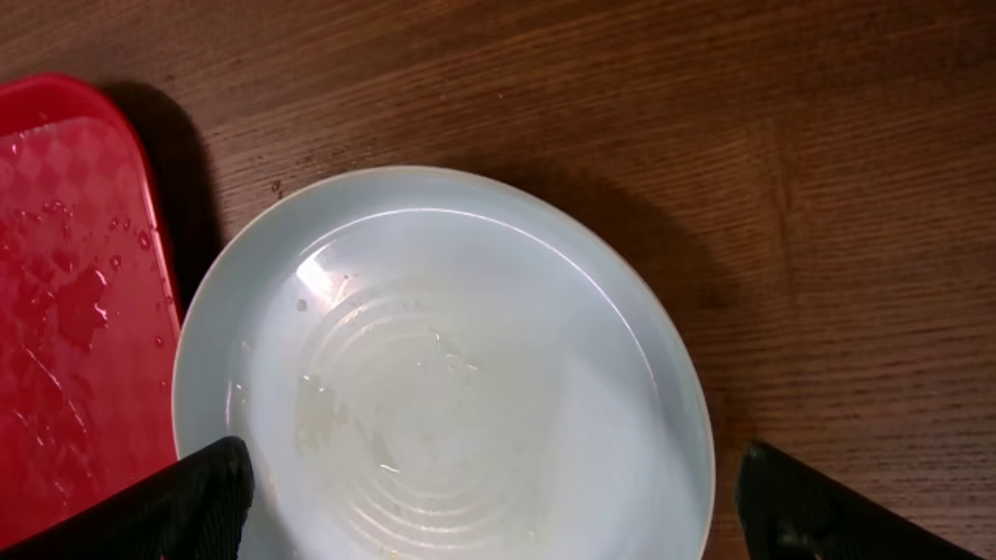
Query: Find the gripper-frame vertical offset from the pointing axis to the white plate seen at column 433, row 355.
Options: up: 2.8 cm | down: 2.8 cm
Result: down: 2.8 cm
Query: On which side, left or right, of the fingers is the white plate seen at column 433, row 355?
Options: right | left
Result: left
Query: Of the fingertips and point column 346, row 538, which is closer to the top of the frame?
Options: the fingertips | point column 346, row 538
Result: the fingertips
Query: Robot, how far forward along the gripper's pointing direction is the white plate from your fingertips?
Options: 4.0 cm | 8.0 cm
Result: 8.0 cm
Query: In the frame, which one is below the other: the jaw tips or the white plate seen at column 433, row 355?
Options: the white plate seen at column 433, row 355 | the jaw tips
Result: the jaw tips
